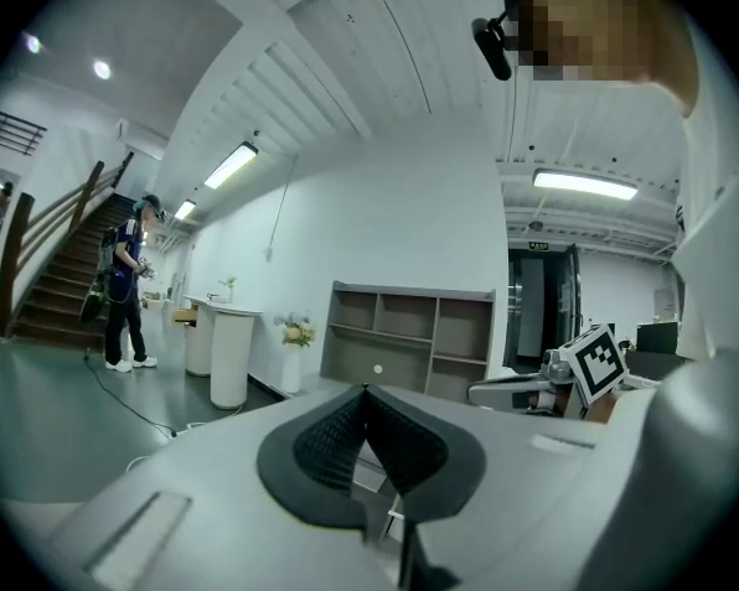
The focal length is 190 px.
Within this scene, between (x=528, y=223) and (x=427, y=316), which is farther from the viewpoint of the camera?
(x=528, y=223)

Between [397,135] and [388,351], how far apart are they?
64.79 inches

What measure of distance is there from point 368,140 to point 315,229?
94.4 centimetres

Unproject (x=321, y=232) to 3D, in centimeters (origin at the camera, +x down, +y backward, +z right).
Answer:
(-49.9, -139.4, -37.4)

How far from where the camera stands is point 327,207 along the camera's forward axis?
141.2 cm

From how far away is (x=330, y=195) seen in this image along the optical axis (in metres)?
1.42

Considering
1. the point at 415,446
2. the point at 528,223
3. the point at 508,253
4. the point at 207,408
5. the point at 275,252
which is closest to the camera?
the point at 415,446

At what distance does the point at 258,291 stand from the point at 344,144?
1.66 m

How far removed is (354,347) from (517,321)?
3.02 metres

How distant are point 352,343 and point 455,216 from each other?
978 millimetres

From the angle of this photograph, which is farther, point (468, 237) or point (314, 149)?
point (314, 149)

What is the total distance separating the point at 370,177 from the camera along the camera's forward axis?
1.28m

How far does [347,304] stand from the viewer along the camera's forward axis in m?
1.19

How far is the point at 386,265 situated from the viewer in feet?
3.66

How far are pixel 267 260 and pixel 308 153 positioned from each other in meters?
1.30

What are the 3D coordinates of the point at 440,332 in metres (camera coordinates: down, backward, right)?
(0.192, -0.924, 0.368)

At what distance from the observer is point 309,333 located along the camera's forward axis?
0.83 meters

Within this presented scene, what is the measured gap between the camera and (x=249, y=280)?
5.739 feet

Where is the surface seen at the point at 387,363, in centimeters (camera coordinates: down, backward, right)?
(38.6, -102.0, 10.3)

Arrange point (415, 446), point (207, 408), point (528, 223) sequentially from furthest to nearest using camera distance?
1. point (528, 223)
2. point (207, 408)
3. point (415, 446)

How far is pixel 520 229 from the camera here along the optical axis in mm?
2399

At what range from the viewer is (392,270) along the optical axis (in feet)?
3.59
